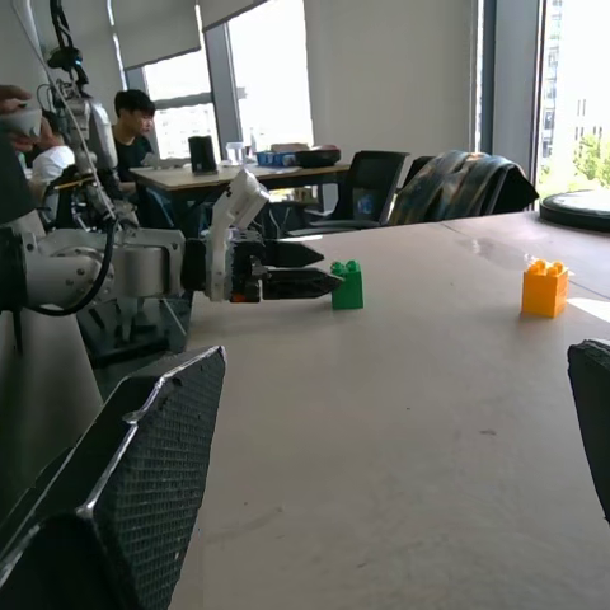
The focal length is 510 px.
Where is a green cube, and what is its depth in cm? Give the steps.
Pixel: (348, 298)
Edge pixels: (347, 263), (347, 309)
Apparent size = 309 - 263 = 46 px
Physical size: about 4.5 cm
Depth = focal length * physical size / apparent size = 510 * 4.5 / 46 = 49.9 cm
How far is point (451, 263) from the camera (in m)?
0.597
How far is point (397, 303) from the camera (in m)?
0.479
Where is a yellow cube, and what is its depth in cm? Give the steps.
Pixel: (545, 286)
Edge pixels: (543, 315), (547, 263)
Apparent size = sqrt((547 - 543)^2 + (315 - 263)^2) = 52 px
Physical size: about 4.6 cm
Depth = focal length * physical size / apparent size = 510 * 4.6 / 52 = 45.1 cm
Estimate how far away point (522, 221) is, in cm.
81.7
